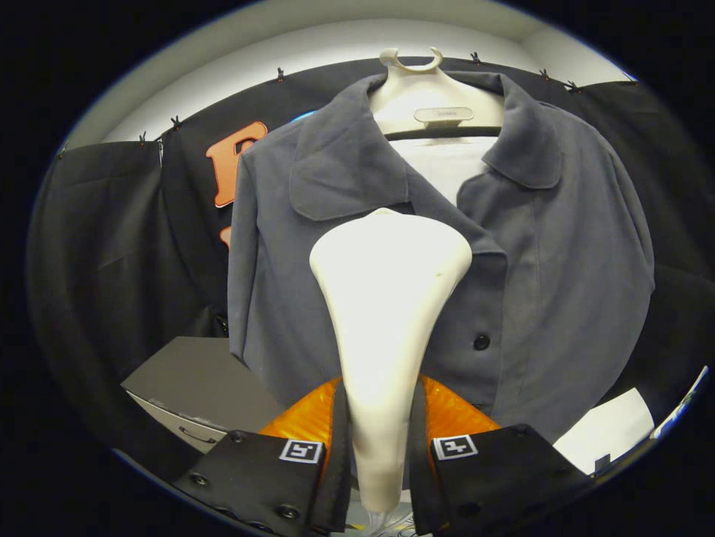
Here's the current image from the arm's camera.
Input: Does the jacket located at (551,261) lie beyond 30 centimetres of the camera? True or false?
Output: False
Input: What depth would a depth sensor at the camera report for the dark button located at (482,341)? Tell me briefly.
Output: The dark button located at (482,341) has a depth from the camera of 17.4 centimetres.
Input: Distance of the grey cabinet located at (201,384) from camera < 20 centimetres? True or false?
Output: False
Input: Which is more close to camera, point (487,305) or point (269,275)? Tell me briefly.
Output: Between point (487,305) and point (269,275), the one closer to the camera is point (487,305).
